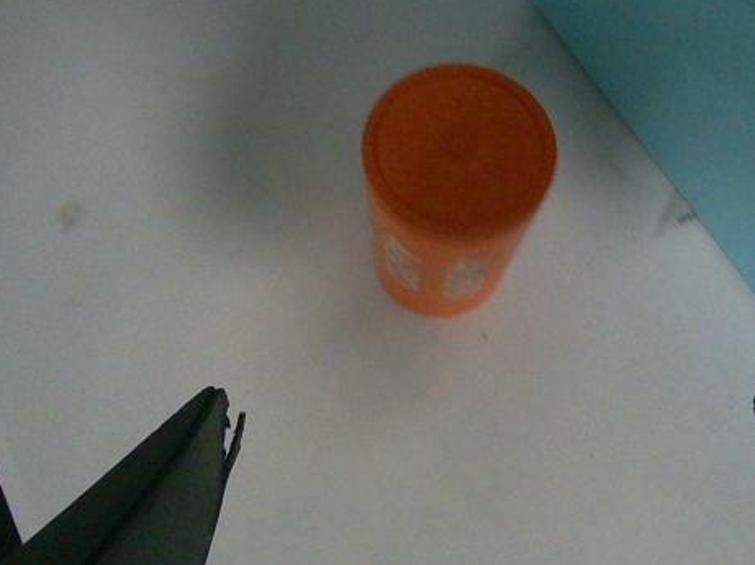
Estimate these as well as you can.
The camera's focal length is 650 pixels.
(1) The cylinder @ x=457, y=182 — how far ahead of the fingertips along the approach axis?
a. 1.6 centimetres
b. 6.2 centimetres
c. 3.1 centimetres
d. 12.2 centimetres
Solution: b
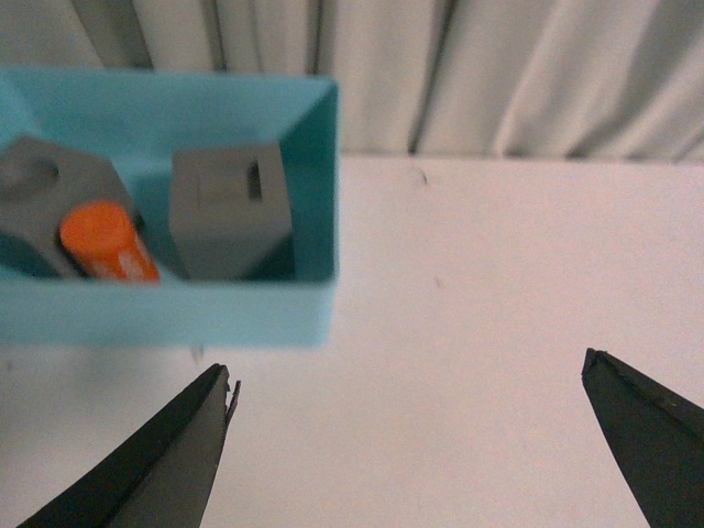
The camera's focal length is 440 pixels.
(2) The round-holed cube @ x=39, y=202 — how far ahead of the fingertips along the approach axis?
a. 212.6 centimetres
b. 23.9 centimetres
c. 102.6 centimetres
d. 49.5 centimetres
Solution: b
